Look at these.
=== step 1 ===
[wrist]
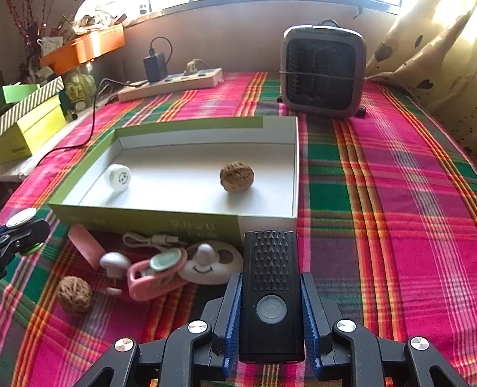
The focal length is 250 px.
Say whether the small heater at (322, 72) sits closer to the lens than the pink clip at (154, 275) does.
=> no
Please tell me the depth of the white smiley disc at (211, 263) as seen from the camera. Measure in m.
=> around 0.146m
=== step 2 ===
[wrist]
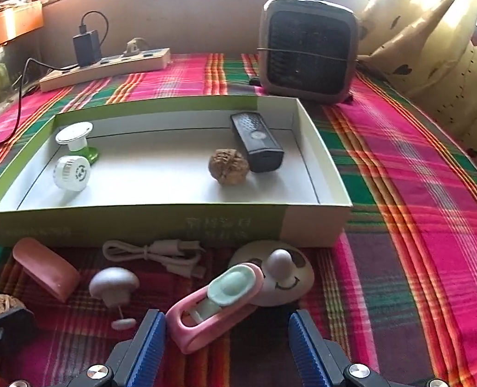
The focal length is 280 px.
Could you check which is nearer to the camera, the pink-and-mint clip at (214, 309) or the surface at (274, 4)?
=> the pink-and-mint clip at (214, 309)
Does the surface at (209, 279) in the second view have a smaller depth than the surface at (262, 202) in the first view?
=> yes
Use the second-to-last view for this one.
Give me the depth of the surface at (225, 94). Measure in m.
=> around 0.439m
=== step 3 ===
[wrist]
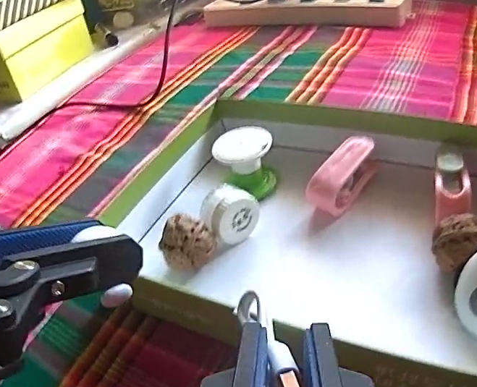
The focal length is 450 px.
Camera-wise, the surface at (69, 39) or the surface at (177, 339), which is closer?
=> the surface at (177, 339)
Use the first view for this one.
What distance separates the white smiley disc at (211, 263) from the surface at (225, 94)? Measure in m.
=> around 0.373m
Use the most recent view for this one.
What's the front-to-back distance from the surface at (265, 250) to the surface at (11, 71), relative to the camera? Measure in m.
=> around 0.265m
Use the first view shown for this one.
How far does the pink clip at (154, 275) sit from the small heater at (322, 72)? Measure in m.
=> around 0.301m
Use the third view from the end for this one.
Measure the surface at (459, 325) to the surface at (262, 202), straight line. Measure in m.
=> around 0.188m
